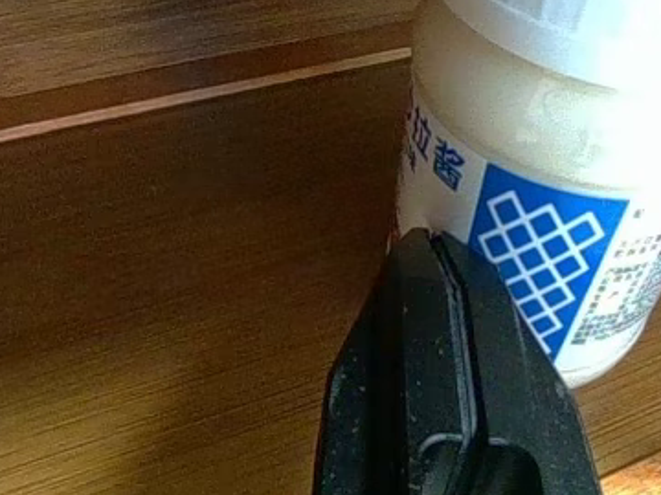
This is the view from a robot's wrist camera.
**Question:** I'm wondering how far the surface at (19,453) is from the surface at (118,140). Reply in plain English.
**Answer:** In the real scene, the surface at (118,140) and the surface at (19,453) are separated by 10.2 centimeters, point to point.

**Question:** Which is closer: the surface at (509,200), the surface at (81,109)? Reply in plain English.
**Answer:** Of the two, the surface at (509,200) and the surface at (81,109), the one nearest the camera is the surface at (509,200).

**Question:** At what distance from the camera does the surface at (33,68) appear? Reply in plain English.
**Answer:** In this image, the depth of the surface at (33,68) is roughly 22.5 centimeters.

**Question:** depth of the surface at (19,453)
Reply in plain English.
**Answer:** The surface at (19,453) is at a depth of 15.5 centimeters.

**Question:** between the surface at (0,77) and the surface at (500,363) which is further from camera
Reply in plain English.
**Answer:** As for the surface at (0,77) and the surface at (500,363), the farther away is the surface at (0,77).

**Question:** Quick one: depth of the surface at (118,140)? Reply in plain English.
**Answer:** From where the picture was taken, the surface at (118,140) is about 22.3 centimeters away.

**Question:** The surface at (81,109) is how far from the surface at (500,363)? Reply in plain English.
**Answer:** Going straight from the surface at (500,363) to the surface at (81,109) covers 18.8 centimeters.

